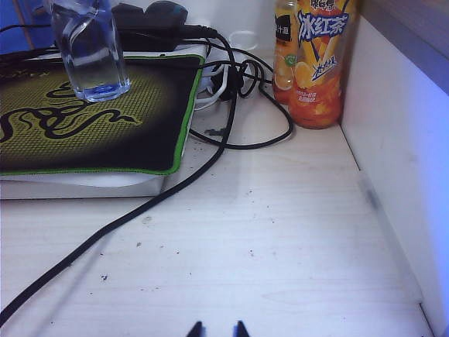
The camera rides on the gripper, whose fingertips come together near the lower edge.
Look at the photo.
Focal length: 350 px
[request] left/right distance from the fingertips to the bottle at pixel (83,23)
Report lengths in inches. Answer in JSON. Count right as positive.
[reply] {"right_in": -5.8}
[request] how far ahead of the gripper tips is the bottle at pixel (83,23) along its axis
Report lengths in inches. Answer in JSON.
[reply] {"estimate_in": 10.9}
